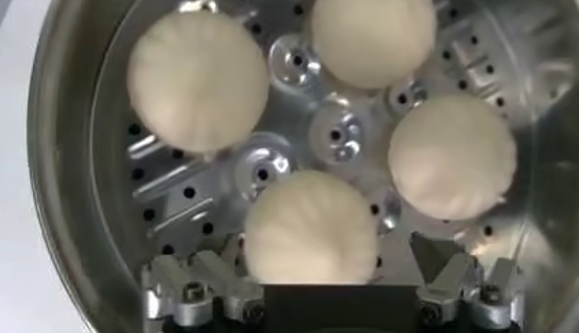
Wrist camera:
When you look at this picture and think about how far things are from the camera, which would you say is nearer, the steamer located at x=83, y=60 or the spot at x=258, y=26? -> steamer located at x=83, y=60
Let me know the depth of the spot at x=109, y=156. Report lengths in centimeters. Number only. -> 24.8
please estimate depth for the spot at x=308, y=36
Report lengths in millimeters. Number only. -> 275
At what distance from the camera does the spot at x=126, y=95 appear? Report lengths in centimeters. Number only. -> 25.3
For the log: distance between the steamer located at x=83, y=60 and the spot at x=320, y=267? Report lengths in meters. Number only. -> 0.159
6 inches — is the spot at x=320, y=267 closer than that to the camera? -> no
